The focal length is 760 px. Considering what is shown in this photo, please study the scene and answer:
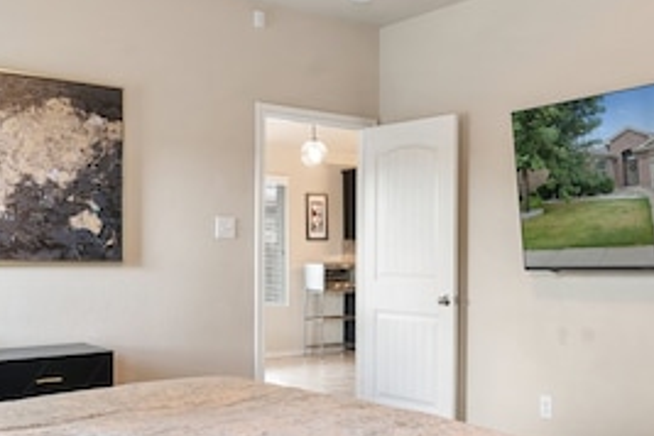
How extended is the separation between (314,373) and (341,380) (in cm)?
46

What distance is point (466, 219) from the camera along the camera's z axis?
4.59 metres

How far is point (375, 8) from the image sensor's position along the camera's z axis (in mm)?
4778

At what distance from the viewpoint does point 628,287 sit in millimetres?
3709

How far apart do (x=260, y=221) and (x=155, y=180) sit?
0.68m

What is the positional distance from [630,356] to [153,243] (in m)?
2.55

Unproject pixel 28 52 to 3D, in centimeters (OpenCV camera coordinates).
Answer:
(-143, -79, 386)

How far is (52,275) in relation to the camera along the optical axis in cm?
388

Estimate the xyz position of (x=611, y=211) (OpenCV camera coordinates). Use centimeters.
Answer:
(138, -3, 361)

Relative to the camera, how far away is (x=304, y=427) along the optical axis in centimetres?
203

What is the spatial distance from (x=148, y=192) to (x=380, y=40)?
197 centimetres

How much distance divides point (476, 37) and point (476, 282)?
1.46 metres

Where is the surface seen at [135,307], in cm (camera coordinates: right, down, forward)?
(-100, 48, 411)

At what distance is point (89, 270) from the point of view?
3982 millimetres

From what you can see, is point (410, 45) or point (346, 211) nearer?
point (410, 45)

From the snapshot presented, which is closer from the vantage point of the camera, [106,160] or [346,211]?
[106,160]

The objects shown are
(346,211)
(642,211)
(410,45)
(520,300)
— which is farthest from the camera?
(346,211)

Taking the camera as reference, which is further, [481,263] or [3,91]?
[481,263]

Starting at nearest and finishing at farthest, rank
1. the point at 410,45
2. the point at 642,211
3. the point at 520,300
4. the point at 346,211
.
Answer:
the point at 642,211 → the point at 520,300 → the point at 410,45 → the point at 346,211

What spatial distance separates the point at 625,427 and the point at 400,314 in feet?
5.17

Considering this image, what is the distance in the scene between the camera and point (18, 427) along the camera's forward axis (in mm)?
2061

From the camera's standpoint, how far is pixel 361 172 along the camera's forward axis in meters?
5.10

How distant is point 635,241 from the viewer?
11.6 ft
